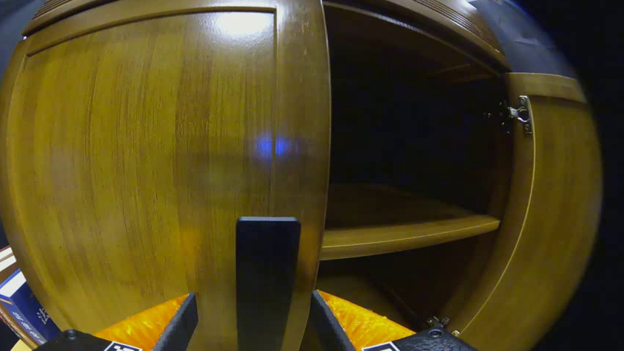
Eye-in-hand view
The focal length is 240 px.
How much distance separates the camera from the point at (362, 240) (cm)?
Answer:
The camera is 16.5 cm from the point at (362, 240).
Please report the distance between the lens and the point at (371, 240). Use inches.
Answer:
That's 6.6 in.
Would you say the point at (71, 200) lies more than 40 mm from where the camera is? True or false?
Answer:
true
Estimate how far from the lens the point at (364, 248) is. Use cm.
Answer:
Close to 16.0 cm.
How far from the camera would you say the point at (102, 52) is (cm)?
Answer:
Maybe 8.3 cm.
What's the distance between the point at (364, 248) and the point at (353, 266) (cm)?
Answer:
They're about 45.8 cm apart.
